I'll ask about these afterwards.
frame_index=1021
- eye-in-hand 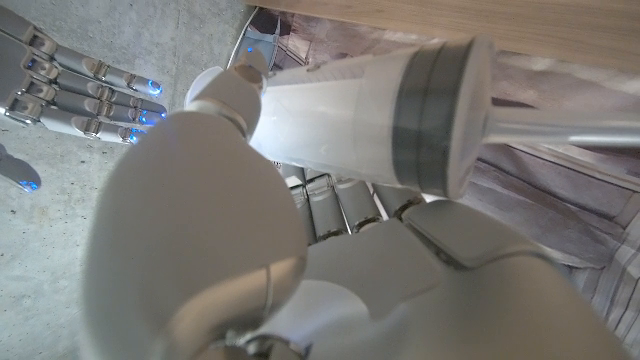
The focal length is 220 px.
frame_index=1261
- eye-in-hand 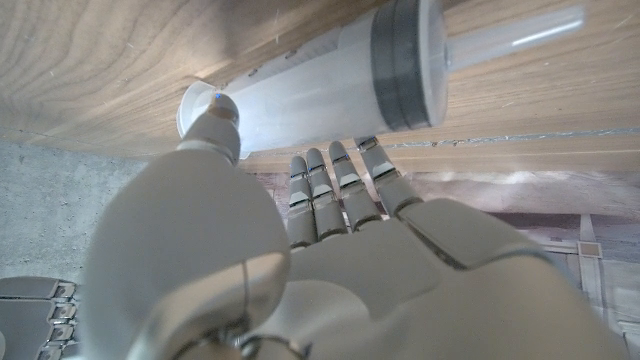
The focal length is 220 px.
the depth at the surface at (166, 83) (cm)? 18.4 cm
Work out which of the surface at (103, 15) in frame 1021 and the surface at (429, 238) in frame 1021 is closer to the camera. the surface at (429, 238) in frame 1021
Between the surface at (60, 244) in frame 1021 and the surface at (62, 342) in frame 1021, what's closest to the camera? the surface at (60, 244) in frame 1021
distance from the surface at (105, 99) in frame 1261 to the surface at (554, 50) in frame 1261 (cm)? 35.9 cm
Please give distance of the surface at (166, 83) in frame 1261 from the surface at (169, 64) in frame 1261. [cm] 3.5 cm
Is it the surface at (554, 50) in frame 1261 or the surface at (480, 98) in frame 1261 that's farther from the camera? the surface at (480, 98) in frame 1261
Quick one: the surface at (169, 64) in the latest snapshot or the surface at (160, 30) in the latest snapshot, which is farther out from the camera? the surface at (169, 64) in the latest snapshot
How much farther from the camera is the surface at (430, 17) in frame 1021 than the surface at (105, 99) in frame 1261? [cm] 17.8 cm
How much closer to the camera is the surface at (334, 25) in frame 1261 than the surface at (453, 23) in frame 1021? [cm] 28.8 cm
